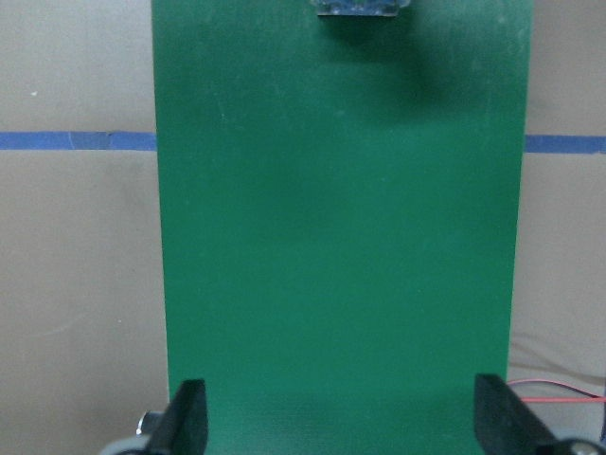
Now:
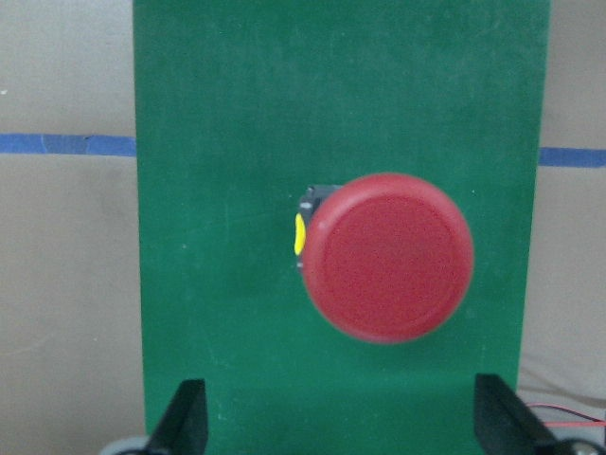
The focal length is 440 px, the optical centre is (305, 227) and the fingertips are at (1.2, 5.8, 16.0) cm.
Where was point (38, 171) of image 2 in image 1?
[66, 165]
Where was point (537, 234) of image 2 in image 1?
[529, 220]
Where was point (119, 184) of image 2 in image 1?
[141, 176]
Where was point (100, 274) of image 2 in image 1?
[124, 260]
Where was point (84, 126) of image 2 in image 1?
[108, 124]
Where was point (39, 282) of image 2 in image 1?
[67, 267]
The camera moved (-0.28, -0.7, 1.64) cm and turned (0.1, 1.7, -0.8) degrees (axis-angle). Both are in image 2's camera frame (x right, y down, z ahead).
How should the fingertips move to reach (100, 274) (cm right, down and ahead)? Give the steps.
In image 1: (124, 260)
Lens distortion: small
With the camera's turn undone = (124, 260) rotated by (-0.1, -1.7, 0.8) degrees = (108, 259)
Shift in y = 259 - 274 = -15 px
Pixels from centre = 259 - 227 = 32 px
Depth = (focal length · move down - pixels from centre · move ahead) / shift = (440 · (-0.7) - 32 · 1.64) / (-15) = (-308 - 52.48) / (-15) = -360.48 / (-15) = 24.0 cm
Right of the camera = (x - centre x) · depth / focal length = (100 - 305) · 24.0 / 440 = -11.2 cm
Down from the camera = (y - centre y) · depth / focal length = (274 - 227) · 24.0 / 440 = 2.6 cm
From the fingertips = (right, down, depth) - fingertips = (-11.2, 2.6, 24.0) - (1.2, 5.8, 16.0) = (-12.4, -3.2, 8.0) cm
Between the fingers? no
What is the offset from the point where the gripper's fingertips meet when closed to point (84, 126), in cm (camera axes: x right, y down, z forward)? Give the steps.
In image 1: (108, 124)
Lens distortion: small
With the camera's turn undone = (108, 124) rotated by (-0.1, -1.7, 0.8) degrees = (94, 121)
Shift in x = 94 - 84 = 10 px
Pixels from centre = 94 - 305 = -211 px
Depth = (focal length · move right - pixels from centre · move ahead) / shift = (440 · (-0.28) - (-211) · 1.64) / 10 = (-123.2 - (-346.04)) / 10 = 222.84 / 10 = 22.3 cm
Right of the camera = (x - centre x) · depth / focal length = (84 - 305) · 22.3 / 440 = -11.2 cm
Down from the camera = (y - centre y) · depth / focal length = (126 - 227) · 22.3 / 440 = -5.1 cm
From the fingertips = (right, down, depth) - fingertips = (-11.2, -5.1, 22.3) - (1.2, 5.8, 16.0) = (-12.4, -10.9, 6.3) cm
Between the fingers? no
